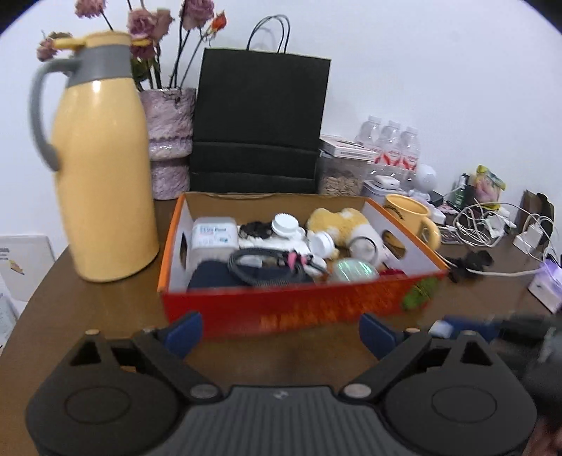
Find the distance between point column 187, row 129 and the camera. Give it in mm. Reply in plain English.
452 mm or so.

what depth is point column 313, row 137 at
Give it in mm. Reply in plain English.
484 mm.

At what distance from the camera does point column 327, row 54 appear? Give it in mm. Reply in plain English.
About 473 mm from the camera.

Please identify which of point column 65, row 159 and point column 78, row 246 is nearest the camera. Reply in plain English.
Should be point column 65, row 159.

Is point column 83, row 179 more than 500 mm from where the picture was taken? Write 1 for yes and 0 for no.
0

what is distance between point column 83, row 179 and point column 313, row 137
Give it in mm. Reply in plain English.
Close to 417 mm.

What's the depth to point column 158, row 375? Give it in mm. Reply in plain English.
Somewhere near 68 mm.

